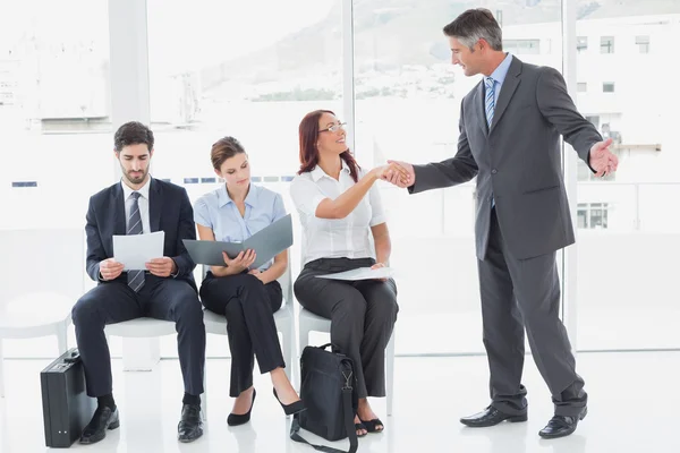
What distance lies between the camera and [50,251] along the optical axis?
4008 mm

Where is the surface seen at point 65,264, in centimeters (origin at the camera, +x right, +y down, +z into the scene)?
(-130, 18, 401)

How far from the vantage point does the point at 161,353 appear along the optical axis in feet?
15.2

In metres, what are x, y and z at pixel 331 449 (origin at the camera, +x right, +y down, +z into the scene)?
(-0.03, 0.83, 3.17)

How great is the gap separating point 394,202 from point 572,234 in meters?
1.54

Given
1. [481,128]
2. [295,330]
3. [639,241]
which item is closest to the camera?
[481,128]

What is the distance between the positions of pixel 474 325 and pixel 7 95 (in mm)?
2874

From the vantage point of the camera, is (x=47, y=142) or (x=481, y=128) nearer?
(x=481, y=128)

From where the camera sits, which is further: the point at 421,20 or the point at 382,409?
the point at 421,20

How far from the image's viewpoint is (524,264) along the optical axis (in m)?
3.22

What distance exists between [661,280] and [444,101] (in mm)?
1599

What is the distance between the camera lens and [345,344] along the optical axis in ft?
10.8

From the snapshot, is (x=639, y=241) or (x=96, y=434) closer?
(x=96, y=434)

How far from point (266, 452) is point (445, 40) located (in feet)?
8.02

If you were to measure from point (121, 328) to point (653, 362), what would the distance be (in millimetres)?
2709

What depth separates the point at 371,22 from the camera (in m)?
4.53

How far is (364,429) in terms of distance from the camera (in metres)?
3.35

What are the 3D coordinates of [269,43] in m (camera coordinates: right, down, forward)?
(-0.38, -0.99, 4.57)

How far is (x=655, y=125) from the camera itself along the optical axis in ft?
15.2

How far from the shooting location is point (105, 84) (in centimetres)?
458

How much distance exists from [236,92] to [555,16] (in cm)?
176

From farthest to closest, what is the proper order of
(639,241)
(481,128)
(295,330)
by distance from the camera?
1. (639,241)
2. (295,330)
3. (481,128)

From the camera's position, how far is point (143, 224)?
366cm
